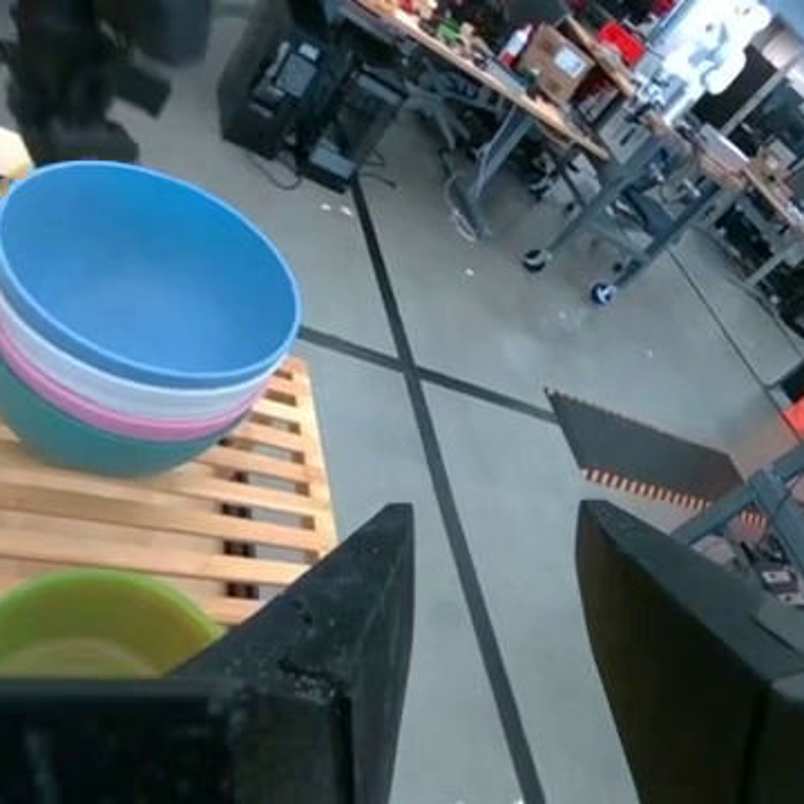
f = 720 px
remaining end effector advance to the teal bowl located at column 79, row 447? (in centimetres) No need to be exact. 22 centimetres
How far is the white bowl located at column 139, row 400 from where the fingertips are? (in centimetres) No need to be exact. 26 centimetres
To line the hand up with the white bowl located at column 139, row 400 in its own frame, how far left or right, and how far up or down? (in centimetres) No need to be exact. left: 14 centimetres and down: 6 centimetres
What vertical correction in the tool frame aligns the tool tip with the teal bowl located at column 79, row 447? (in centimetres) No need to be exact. down: 8 centimetres
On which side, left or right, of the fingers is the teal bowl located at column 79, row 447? left
